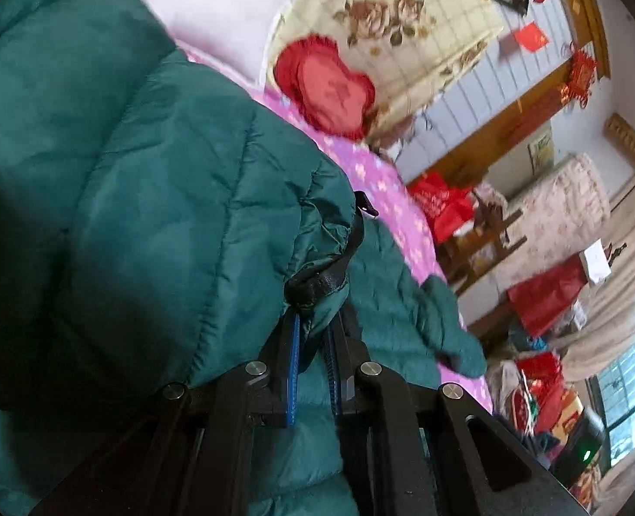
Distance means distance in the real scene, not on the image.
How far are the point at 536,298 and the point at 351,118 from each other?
1.606 m

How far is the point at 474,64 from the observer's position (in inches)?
28.78

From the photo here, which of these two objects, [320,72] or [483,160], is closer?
[320,72]

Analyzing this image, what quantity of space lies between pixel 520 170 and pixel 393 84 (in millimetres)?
1337

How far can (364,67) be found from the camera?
2.702ft

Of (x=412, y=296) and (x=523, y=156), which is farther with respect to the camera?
(x=523, y=156)

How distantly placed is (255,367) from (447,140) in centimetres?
150.9

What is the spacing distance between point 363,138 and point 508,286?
57.28 inches

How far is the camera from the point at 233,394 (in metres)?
0.061

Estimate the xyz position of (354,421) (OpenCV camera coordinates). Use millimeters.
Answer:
(10, 44, 62)

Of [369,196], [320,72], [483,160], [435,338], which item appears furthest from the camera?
[483,160]

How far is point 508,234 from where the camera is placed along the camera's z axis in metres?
1.380

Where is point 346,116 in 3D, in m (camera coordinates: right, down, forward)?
(0.106, -0.501, 0.854)

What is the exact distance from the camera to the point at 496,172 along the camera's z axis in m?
1.447

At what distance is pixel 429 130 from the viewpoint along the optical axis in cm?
115.3

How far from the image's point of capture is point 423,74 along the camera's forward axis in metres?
0.801

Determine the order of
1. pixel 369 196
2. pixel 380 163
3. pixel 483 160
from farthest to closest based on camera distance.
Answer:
pixel 483 160 → pixel 380 163 → pixel 369 196

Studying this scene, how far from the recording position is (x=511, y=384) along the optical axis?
0.880 meters

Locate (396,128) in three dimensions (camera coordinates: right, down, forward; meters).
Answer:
(0.315, -0.510, 0.938)

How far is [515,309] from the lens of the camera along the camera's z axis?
4.622 feet

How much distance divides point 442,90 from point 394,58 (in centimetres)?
22.5

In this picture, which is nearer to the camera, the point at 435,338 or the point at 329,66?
the point at 435,338

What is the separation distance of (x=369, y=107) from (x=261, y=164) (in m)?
1.020
